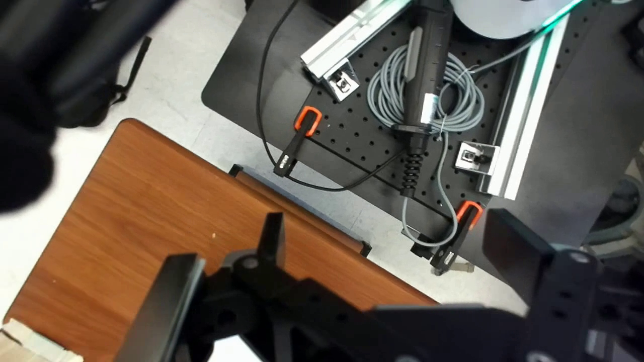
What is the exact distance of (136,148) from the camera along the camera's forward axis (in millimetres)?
505

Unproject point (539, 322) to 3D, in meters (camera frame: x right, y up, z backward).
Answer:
(0.046, -0.030, -0.079)

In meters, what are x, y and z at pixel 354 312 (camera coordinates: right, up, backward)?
(0.007, -0.030, -0.085)

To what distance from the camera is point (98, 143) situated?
135.2 cm

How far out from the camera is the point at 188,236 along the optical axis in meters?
0.507

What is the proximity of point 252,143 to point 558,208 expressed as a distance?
1.038 meters

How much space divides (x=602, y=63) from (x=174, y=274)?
66.1 centimetres

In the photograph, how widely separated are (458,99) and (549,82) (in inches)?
4.54

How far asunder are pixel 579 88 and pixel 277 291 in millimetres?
618

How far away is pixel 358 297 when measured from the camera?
1.678 ft

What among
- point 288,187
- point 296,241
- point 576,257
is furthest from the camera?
point 288,187

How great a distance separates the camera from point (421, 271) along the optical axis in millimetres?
1397

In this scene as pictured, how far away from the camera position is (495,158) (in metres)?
0.497

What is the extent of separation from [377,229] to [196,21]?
101.1cm

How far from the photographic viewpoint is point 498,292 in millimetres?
1404

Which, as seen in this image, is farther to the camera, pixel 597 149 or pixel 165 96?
pixel 165 96

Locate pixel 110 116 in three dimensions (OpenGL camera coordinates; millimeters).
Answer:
(-780, 241, -1362)

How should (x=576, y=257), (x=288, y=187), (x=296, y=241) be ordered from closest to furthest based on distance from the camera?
(x=576, y=257) < (x=296, y=241) < (x=288, y=187)

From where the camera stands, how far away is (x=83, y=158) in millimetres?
1354

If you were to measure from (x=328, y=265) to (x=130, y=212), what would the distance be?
11.08 inches

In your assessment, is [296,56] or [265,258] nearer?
[265,258]

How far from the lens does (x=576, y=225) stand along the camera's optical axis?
55.3cm
